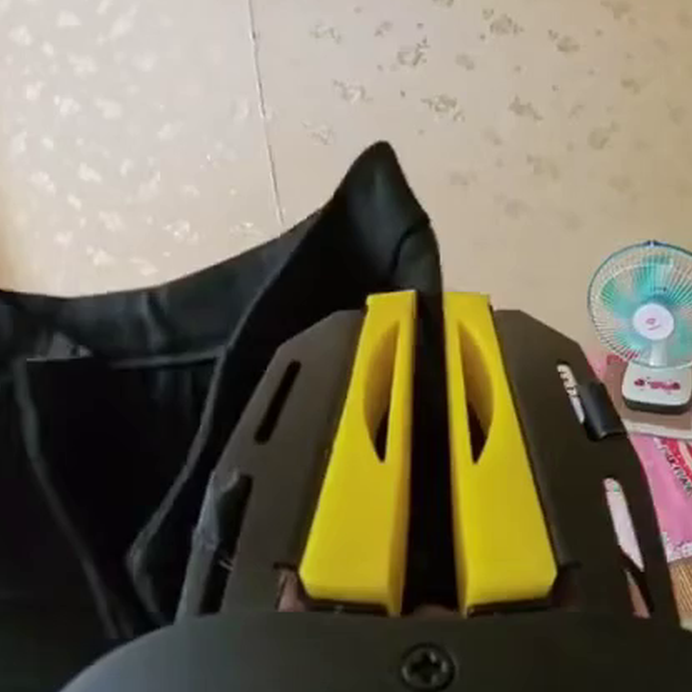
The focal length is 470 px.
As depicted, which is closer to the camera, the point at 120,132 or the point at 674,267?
the point at 674,267

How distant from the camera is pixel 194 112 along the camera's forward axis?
3.790 ft

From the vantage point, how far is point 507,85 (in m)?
1.014

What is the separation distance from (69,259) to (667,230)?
187.9 centimetres

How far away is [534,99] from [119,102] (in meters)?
1.149

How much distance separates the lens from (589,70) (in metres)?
0.955

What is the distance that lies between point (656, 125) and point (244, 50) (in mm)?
1122

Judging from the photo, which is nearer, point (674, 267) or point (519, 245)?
point (674, 267)

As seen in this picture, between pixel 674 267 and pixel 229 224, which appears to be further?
pixel 229 224

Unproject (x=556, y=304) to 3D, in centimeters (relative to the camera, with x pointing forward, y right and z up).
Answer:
(126.9, 61.0, 11.7)

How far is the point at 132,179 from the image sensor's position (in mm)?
1270

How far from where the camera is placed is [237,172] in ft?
4.006

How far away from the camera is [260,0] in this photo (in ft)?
3.259

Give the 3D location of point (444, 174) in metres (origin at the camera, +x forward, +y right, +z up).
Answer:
(1.148, 0.249, 0.447)

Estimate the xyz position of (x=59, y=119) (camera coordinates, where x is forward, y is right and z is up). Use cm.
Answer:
(121.0, -90.9, 65.9)

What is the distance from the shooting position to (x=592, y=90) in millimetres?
977

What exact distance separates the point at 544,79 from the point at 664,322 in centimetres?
68.3

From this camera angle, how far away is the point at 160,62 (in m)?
1.099

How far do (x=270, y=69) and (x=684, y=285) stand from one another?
3.771ft

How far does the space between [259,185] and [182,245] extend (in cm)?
30.7

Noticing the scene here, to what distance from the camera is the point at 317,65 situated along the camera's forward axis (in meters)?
1.059
